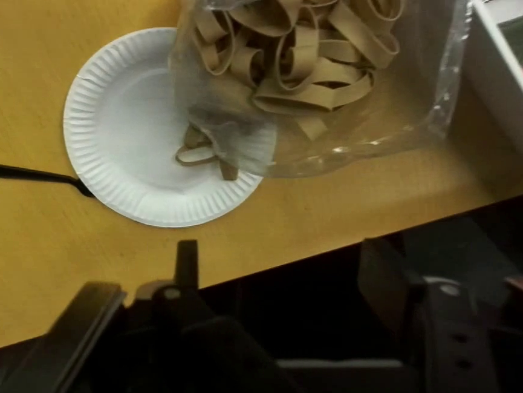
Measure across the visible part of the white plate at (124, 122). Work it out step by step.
Actual size ≈ 21.8 cm
Opposite edges: (97, 52), (197, 224)
Size in pixels = √((197 - 97)² + (224 - 52)²) = 199 px
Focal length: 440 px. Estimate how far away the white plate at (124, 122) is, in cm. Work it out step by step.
Depth = focal length · actual size / size in pixels = 440 · 21.8 / 199 = 48.2 cm
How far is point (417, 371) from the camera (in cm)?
9.3
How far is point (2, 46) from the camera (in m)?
0.442
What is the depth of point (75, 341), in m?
0.099
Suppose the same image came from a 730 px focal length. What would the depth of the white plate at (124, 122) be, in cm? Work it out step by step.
Depth = focal length · actual size / size in pixels = 730 · 21.8 / 199 = 80.0 cm
